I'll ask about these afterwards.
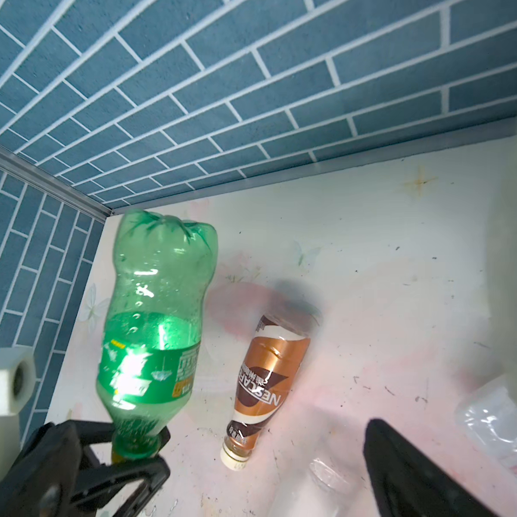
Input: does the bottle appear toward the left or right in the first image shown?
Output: left
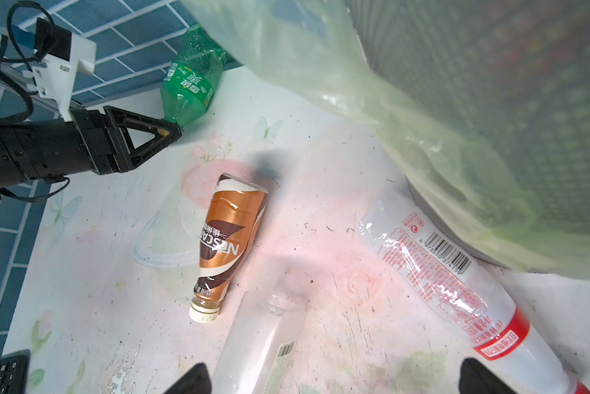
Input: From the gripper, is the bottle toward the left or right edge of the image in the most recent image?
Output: left
